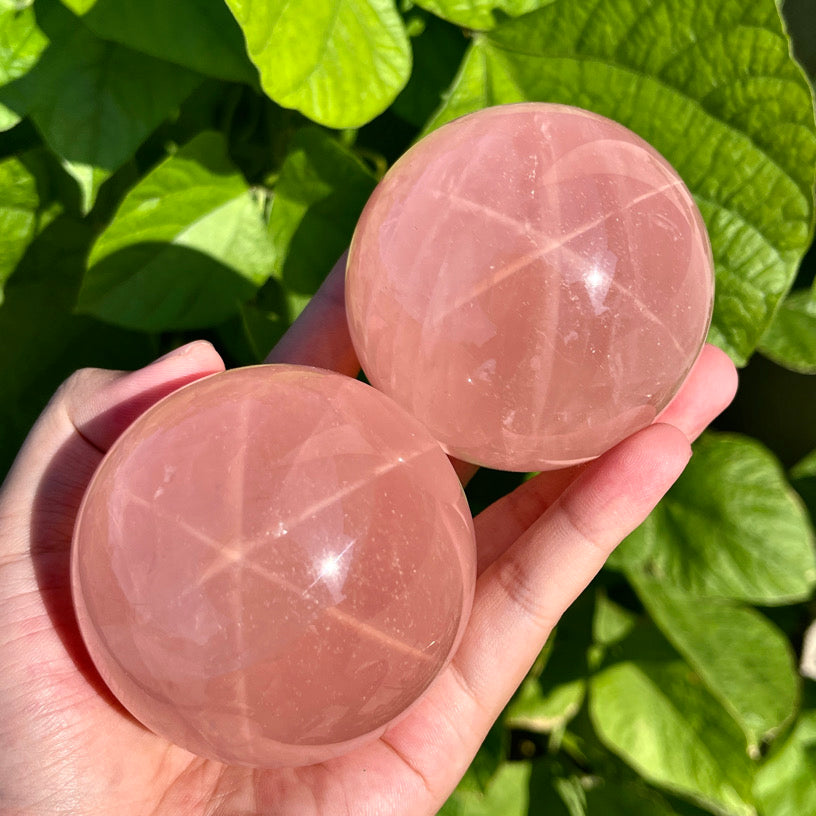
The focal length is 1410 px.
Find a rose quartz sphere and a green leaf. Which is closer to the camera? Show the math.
Rose quartz sphere: pixel (272, 566), depth ≈ 22.2 cm
Green leaf: pixel (180, 245), depth ≈ 28.8 cm
Compare the depths: 22.2 < 28.8
Answer: rose quartz sphere
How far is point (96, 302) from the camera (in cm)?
27.8
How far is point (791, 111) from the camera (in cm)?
25.4
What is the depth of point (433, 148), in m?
0.248
